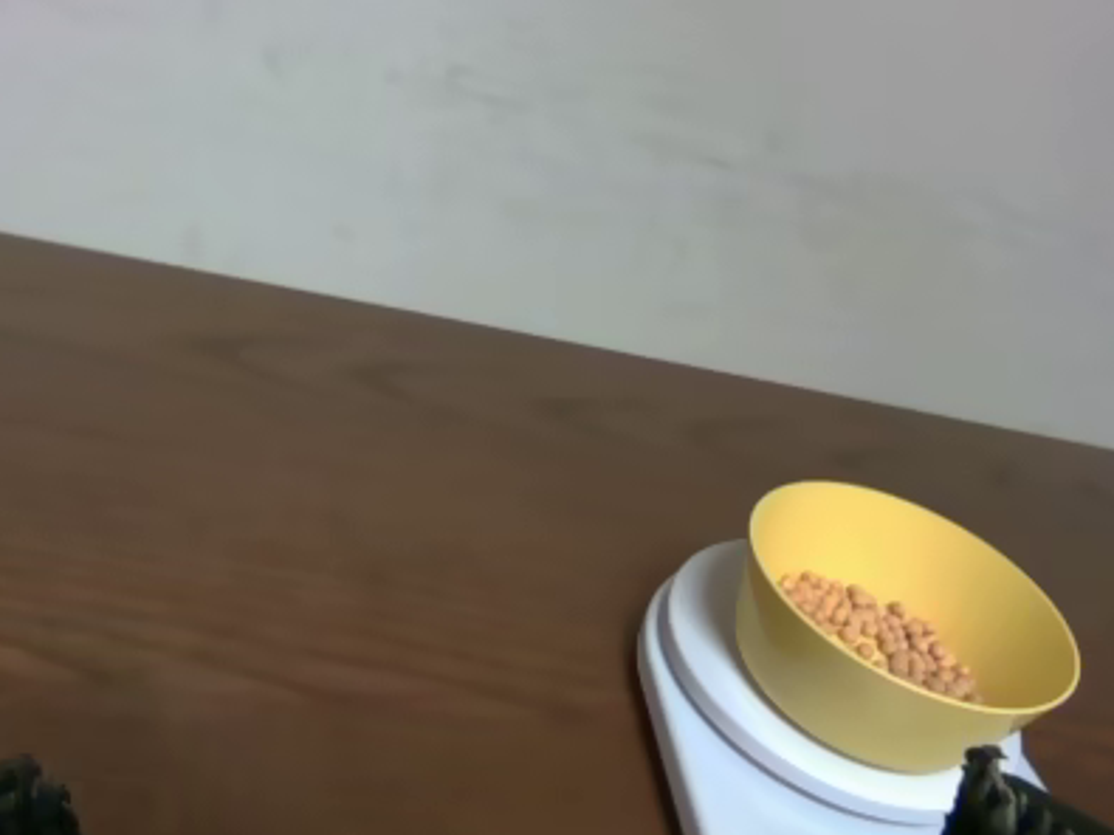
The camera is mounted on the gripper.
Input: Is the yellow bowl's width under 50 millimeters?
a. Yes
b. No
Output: b
